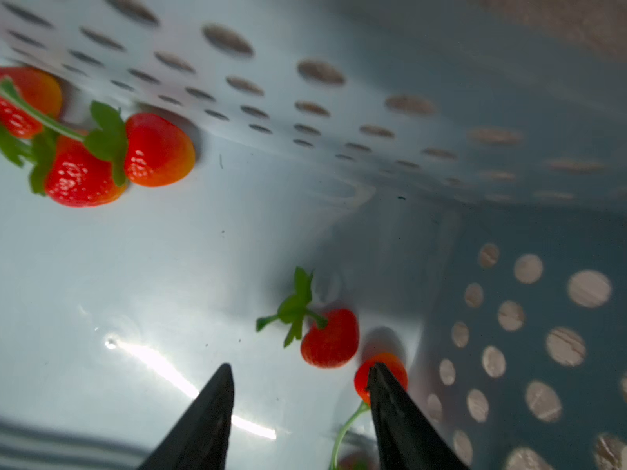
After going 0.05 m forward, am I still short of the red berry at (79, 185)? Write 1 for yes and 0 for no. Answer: 0
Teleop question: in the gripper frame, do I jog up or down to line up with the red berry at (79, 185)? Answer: up
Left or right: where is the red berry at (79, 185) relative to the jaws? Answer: left
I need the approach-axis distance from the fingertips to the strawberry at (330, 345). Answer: 0.021 m
